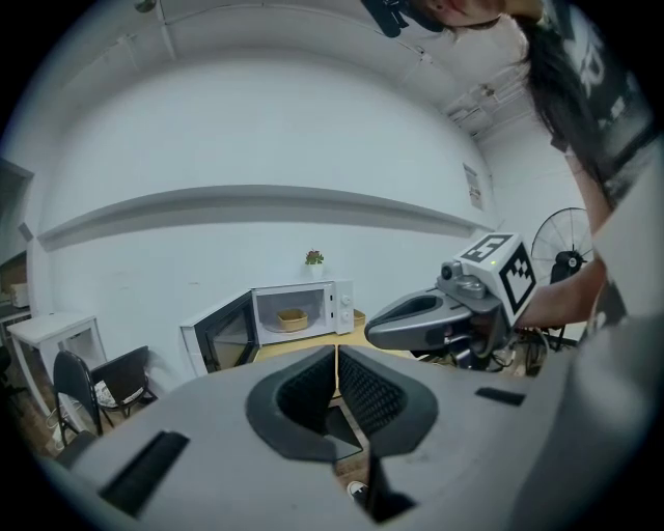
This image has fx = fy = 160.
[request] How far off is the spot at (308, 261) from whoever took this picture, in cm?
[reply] 89.4 cm
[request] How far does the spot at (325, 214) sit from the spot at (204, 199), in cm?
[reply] 77.8 cm
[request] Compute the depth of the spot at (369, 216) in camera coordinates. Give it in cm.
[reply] 112.0 cm
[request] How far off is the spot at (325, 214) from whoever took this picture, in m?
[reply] 1.010 m
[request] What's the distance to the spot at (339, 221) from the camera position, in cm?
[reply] 104.3 cm
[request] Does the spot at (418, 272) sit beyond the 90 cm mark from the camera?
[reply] Yep
